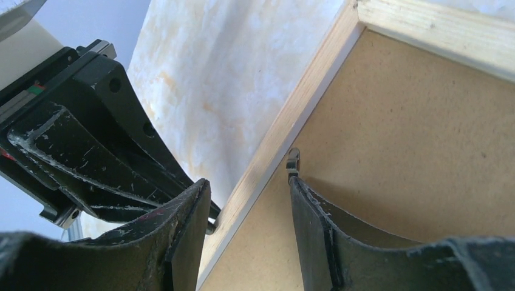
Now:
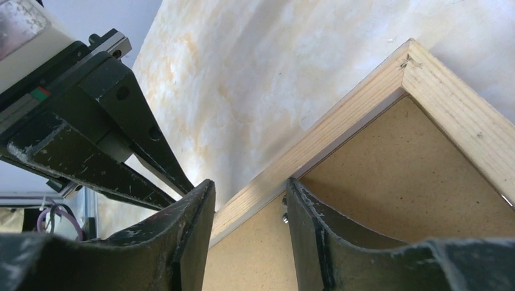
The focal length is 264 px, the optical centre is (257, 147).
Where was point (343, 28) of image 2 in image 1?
[307, 14]
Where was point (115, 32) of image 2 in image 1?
[100, 41]
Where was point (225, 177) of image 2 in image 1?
[226, 185]
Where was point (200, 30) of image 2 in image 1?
[174, 64]
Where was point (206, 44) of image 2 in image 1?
[183, 73]
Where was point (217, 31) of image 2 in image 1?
[192, 58]
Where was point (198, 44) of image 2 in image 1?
[175, 76]
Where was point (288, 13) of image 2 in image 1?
[254, 20]
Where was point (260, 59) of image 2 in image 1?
[238, 66]
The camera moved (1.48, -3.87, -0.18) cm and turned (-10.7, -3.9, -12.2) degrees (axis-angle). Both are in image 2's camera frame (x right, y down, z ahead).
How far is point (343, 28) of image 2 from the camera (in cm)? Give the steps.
Match in image 1: (307, 14)
Lens distortion: small
Corrected for the turn = (307, 14) rotated by (10.7, 3.9, 12.2) degrees = (370, -40)
Parallax in y = -40 - 28 = -68 px
Pixels from centre = -40 - 147 = -187 px
Depth = (focal length * move down - pixels from centre * move ahead) / parallax = (264 * (-3.87) - (-187) * (-0.18)) / (-68) = (-1021.68 - 33.66) / (-68) = -1055.34 / (-68) = 15.5 cm
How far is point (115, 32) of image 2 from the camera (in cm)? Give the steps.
Match in image 1: (100, 41)
Lens distortion: small
Corrected for the turn = (100, 41) rotated by (10.7, 3.9, 12.2) degrees = (140, -49)
Parallax in y = -49 - 32 = -81 px
Pixels from centre = -49 - 147 = -196 px
Depth = (focal length * move down - pixels from centre * move ahead) / parallax = (264 * (-3.87) - (-196) * (-0.18)) / (-81) = (-1021.68 - 35.28) / (-81) = -1056.96 / (-81) = 13.0 cm
